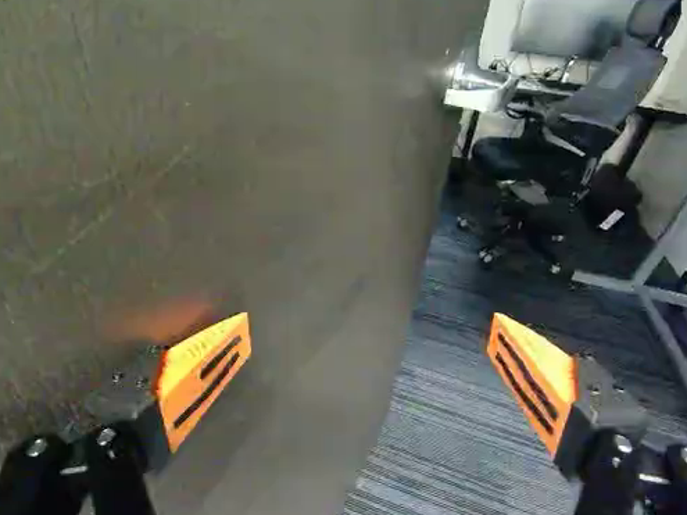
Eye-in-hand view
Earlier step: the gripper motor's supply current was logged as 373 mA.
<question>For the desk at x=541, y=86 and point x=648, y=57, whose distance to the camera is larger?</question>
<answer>The desk at x=541, y=86</answer>
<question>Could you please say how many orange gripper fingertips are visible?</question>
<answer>There are two orange gripper fingertips.</answer>
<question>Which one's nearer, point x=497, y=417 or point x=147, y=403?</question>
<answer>Point x=147, y=403</answer>
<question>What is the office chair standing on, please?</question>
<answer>The carpeted floor</answer>
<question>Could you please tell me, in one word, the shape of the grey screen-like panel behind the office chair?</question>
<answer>Rectangular</answer>
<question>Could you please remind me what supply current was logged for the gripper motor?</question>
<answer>373 mA</answer>
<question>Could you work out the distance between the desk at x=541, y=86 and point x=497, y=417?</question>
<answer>200 centimetres</answer>
